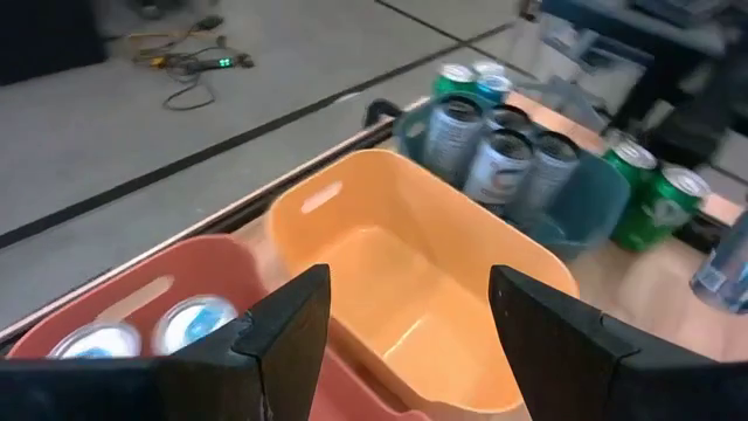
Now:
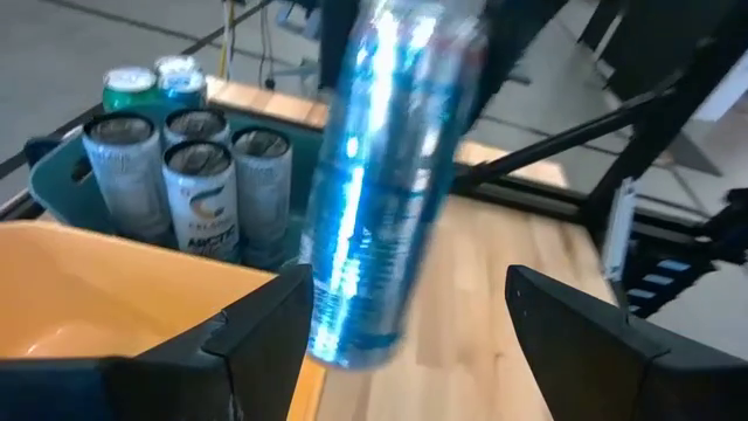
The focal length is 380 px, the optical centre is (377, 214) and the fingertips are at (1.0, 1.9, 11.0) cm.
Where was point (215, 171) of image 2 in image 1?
[521, 157]
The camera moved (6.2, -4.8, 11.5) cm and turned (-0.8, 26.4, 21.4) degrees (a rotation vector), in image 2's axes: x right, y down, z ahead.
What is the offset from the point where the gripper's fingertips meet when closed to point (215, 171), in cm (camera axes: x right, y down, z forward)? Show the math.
Same point in image 1: (521, 157)
Lens distortion: small
Without the rotation = (521, 157) rotated by (0.8, -26.4, -21.4) degrees = (313, 140)
Shift in x = 313 - 215 = 98 px
Pixels from centre = 313 - 377 = -64 px
Depth = (focal length * move right - pixels from centre * move ahead) / shift = (380 * 6.2 - (-64) * 11.5) / 98 = (2356 - (-736)) / 98 = 3092 / 98 = 31.6 cm
Right of the camera = (x - centre x) * depth / focal length = (215 - 377) * 31.6 / 380 = -13.5 cm
Down from the camera = (y - centre y) * depth / focal length = (171 - 214) * 31.6 / 380 = -3.6 cm
From the fingertips = (right, down, depth) - fingertips = (-13.5, -3.6, 31.6) - (1.0, 1.9, 11.0) = (-14.5, -5.5, 20.6) cm
Would the fingertips close on that exact spot? no
